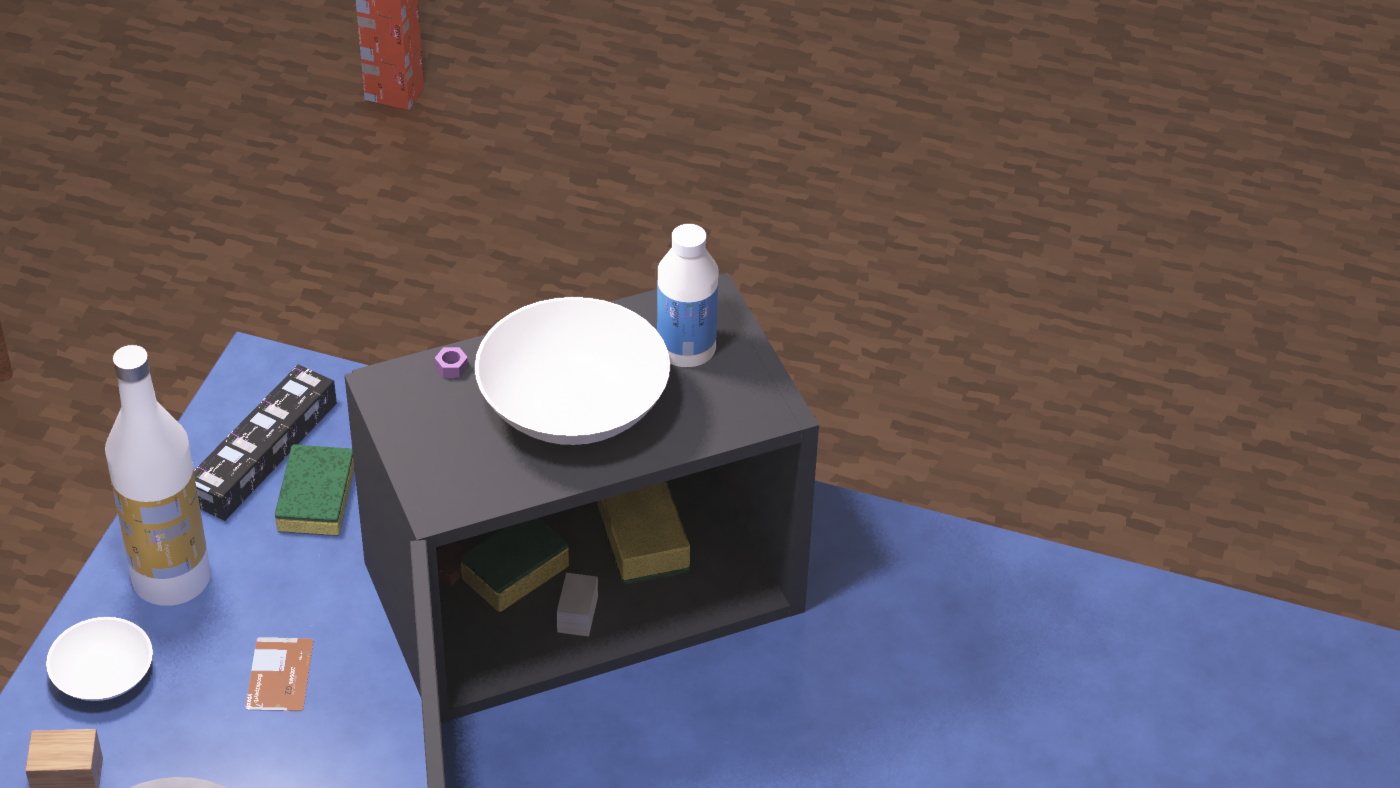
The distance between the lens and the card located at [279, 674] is 8.3 feet.
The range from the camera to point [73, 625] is 8.3 feet.
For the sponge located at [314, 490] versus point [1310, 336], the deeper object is point [1310, 336].
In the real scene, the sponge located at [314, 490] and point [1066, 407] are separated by 5.5 feet, point to point.
